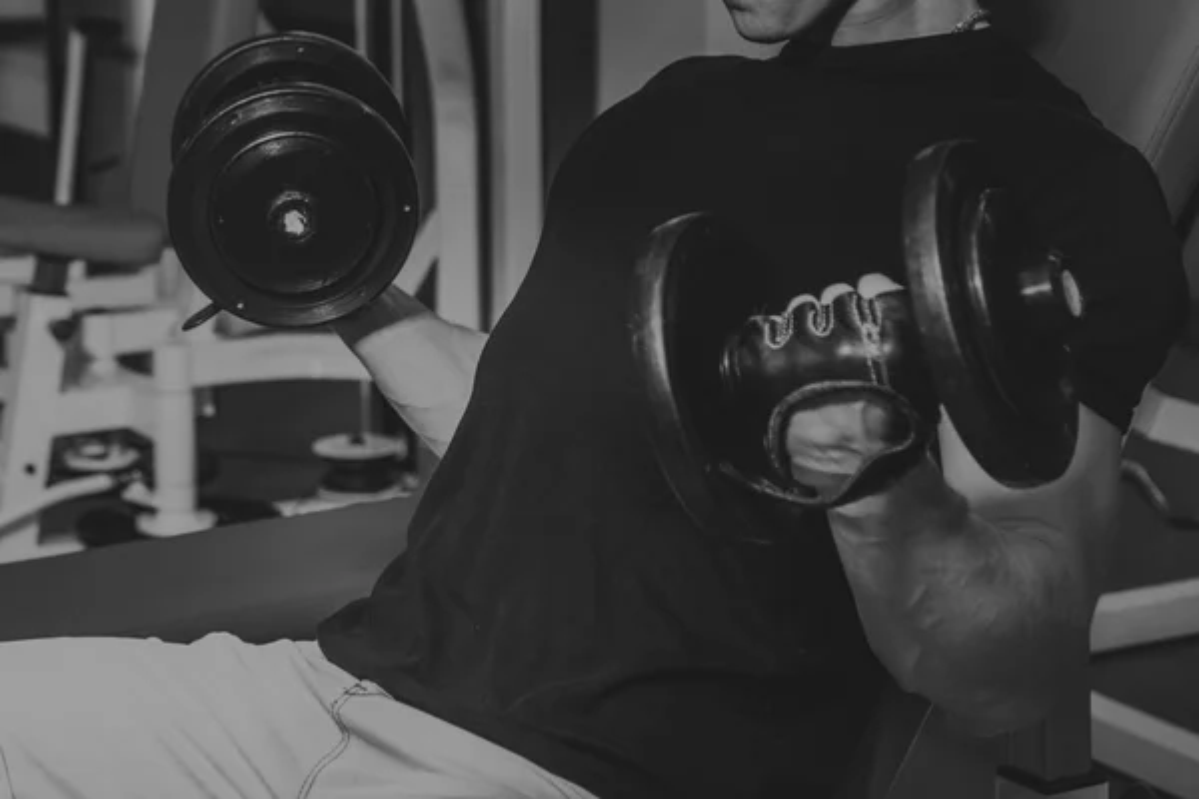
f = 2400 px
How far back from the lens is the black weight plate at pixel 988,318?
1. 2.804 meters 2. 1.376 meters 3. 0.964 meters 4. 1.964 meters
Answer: 2
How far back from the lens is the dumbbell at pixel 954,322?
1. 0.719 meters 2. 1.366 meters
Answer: 2
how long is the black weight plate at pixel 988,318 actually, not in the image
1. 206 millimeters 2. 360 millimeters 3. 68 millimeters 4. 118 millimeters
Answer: 1
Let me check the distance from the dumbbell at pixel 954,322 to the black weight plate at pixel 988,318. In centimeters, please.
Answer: 2.3 centimeters
